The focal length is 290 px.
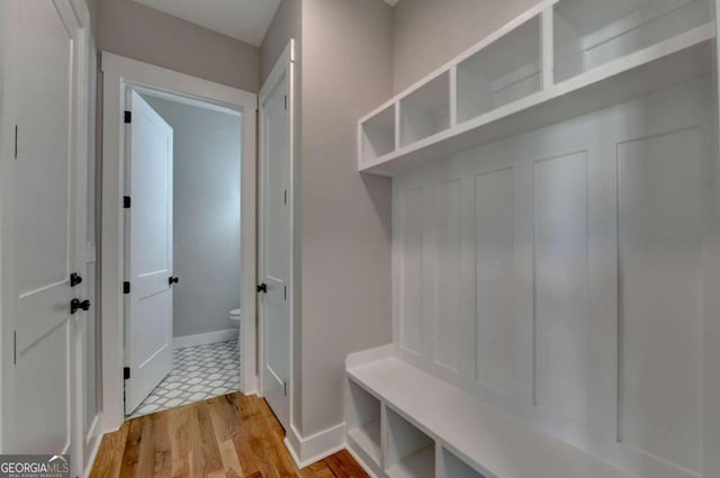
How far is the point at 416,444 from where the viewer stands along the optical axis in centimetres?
151

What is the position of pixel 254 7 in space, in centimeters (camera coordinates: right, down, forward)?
(-72, -158, 198)

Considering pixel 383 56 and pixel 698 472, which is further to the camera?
pixel 383 56

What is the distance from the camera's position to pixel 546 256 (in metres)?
1.15

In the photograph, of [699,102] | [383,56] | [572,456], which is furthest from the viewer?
[383,56]

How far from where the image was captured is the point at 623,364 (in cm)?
95

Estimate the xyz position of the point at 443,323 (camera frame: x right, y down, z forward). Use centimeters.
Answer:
(46, 46, 158)

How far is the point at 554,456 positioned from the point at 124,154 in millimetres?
2787

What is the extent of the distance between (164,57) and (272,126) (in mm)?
875

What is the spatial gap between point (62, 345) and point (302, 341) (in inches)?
40.4

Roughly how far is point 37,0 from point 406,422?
2273 millimetres

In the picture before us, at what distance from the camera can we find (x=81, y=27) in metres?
1.42

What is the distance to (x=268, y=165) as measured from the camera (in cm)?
214

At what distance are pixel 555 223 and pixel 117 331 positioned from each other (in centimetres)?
251

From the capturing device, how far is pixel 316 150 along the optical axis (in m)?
1.63

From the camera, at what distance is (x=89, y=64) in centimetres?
163

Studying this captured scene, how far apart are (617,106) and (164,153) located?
9.72 feet

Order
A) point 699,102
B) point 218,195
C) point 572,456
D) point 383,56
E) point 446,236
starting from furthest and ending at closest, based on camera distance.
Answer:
point 218,195, point 383,56, point 446,236, point 572,456, point 699,102

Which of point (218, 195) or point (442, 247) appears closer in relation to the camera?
point (442, 247)

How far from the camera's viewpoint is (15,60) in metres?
0.87

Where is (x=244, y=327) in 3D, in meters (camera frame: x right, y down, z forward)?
(-0.91, 0.70, 2.29)

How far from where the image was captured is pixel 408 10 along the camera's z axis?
71.6 inches

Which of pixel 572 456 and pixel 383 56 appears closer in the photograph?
pixel 572 456
